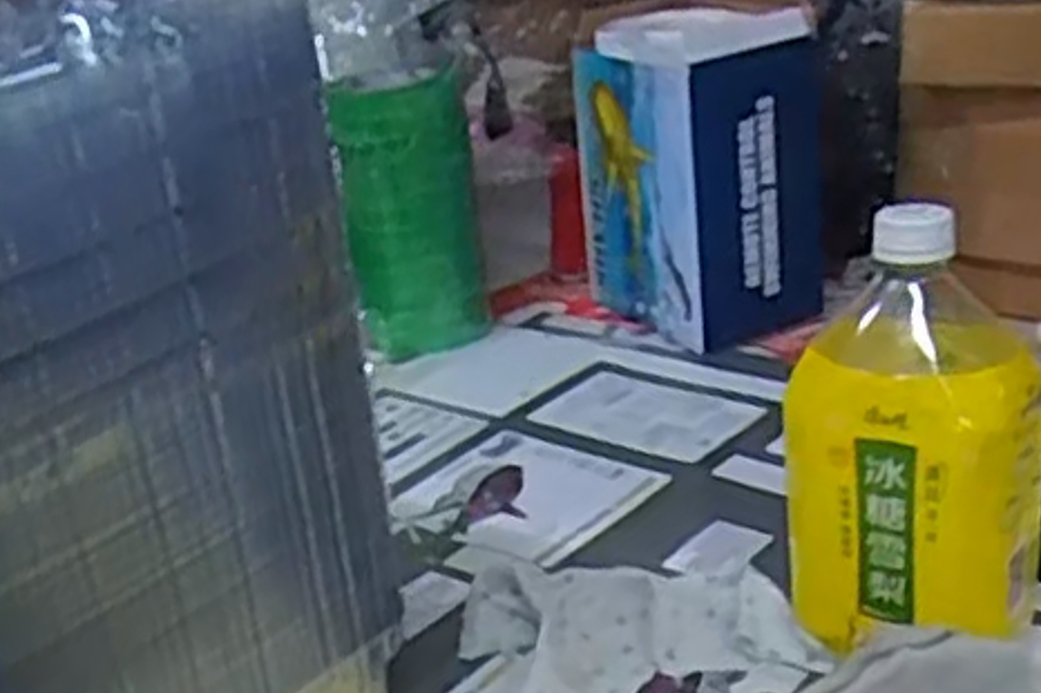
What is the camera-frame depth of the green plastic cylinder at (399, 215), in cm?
101.8
